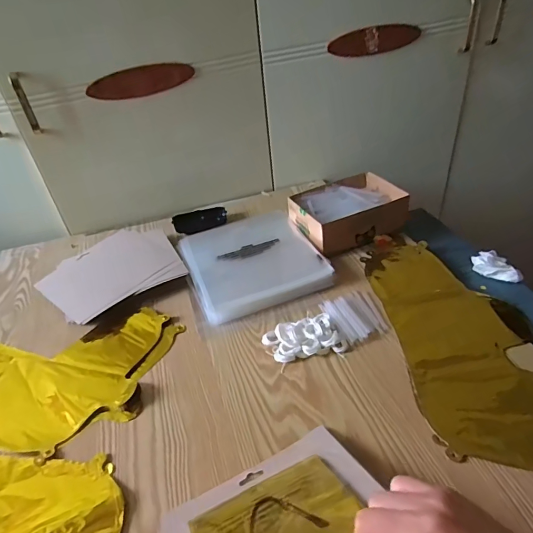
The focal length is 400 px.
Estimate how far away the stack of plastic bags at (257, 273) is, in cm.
69.4
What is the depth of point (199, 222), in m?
0.805
